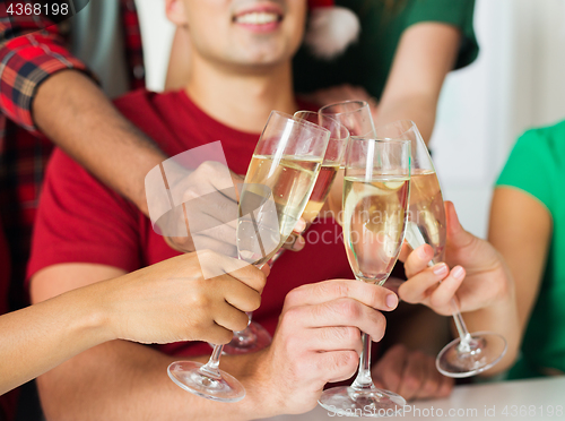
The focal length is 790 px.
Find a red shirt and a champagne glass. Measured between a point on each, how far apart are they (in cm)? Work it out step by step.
Red shirt: pixel (132, 233), depth ≈ 89.2 cm
Champagne glass: pixel (262, 224), depth ≈ 63.4 cm
Offset in the image plane ≈ 15.3 cm
Depth offset = 89.2 - 63.4 = 25.8 cm
Straight-line distance = sqrt(offset in the image plane^2 + depth offset^2) = sqrt(15.3^2 + 25.8^2) = 30.0 cm
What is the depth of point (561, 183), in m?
1.04
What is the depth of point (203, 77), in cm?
101.5
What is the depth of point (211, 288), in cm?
62.9
